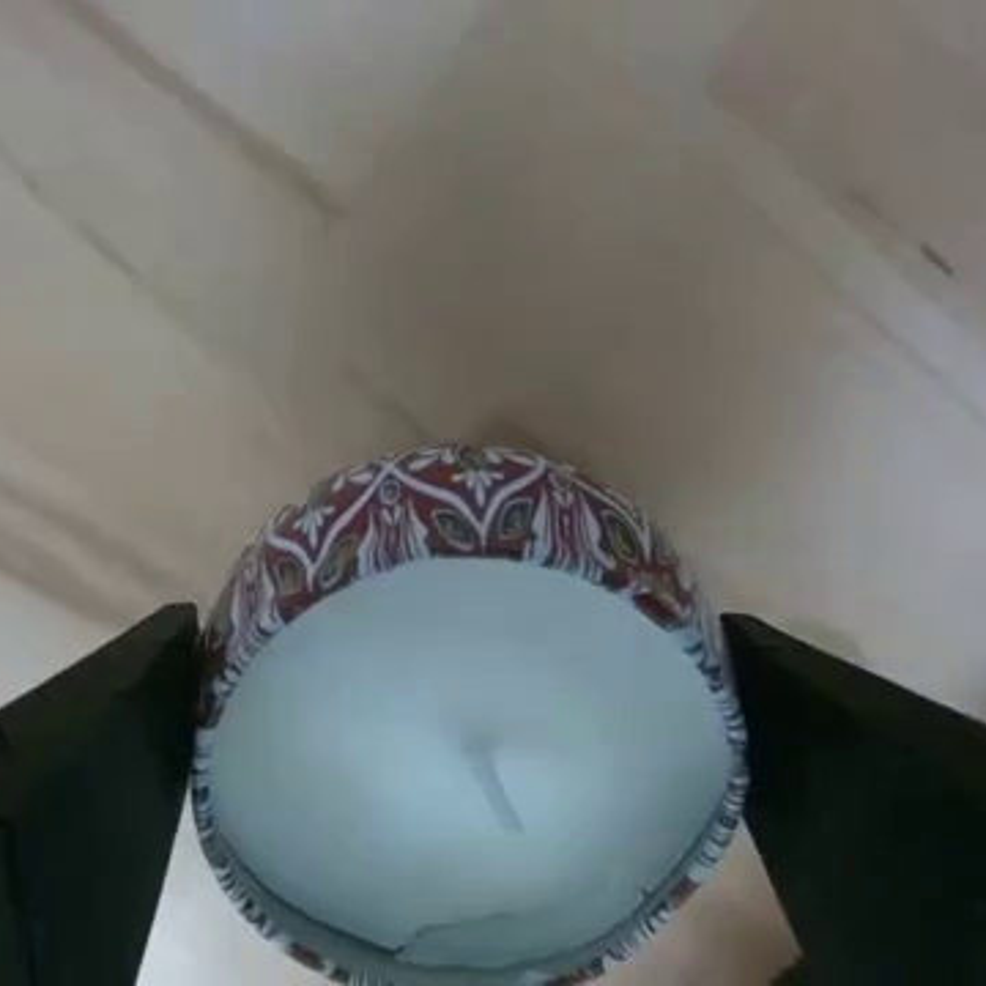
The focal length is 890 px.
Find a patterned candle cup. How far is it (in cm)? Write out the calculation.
Position in the image: (466, 784)
Edges: (201, 716), (740, 716)
Span in pixels = 740 - 201 = 539 px
True span ≈ 5.7 cm
Depth = focal length · true span / span in pixels = 890 · 5.7 / 539 = 9.4 cm
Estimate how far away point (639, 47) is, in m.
0.101
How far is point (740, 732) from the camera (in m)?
0.091
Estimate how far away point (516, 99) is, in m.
0.104
